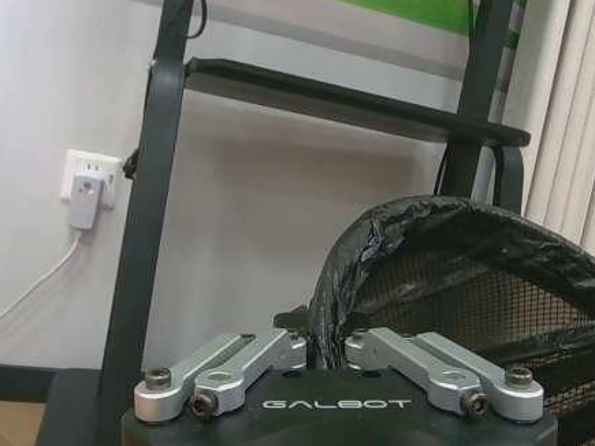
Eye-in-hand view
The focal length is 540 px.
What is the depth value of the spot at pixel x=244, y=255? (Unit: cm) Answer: 96.8 cm.
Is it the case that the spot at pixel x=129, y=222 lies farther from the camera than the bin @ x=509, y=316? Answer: Yes.
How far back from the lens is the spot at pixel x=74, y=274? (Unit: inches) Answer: 35.5 in.
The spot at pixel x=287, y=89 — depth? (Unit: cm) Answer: 64.4 cm.
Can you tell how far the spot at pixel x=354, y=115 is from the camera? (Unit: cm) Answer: 77.0 cm.
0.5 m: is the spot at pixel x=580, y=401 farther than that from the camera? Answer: No.
